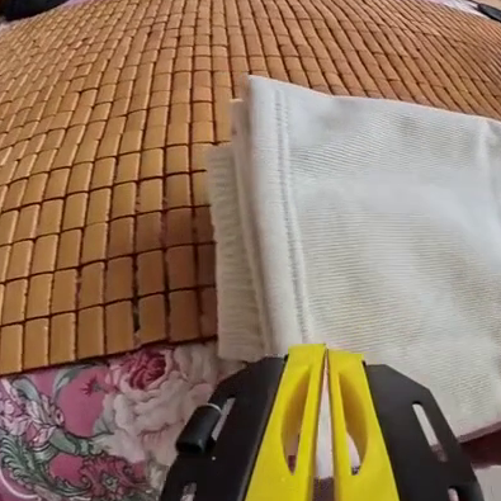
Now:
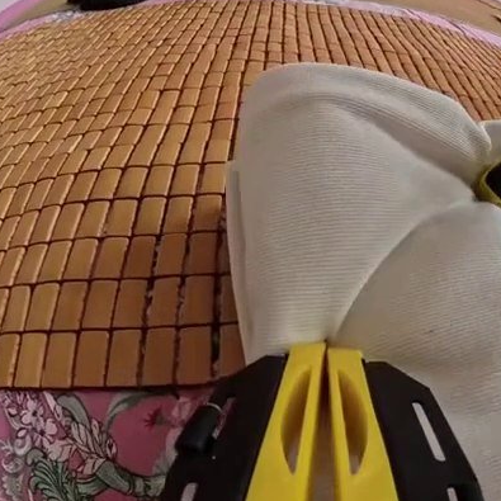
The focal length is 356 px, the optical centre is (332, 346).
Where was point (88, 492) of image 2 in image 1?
[44, 459]
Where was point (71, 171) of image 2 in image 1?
[4, 182]
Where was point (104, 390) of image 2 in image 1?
[49, 368]
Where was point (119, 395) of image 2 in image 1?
[62, 370]
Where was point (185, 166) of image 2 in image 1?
[102, 161]
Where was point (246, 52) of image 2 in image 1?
[159, 41]
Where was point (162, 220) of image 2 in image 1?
[85, 213]
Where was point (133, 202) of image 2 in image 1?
[60, 201]
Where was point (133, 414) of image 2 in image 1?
[74, 385]
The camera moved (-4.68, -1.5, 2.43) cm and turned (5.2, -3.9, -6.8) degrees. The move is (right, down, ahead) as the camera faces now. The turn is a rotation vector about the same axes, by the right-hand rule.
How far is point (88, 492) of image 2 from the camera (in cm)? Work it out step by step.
Match in image 1: (44, 459)
Lens distortion: too large to triangulate
Depth: about 17.0 cm
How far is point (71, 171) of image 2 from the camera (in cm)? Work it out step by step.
Match in image 1: (4, 182)
Lens distortion: too large to triangulate
Depth: about 24.8 cm
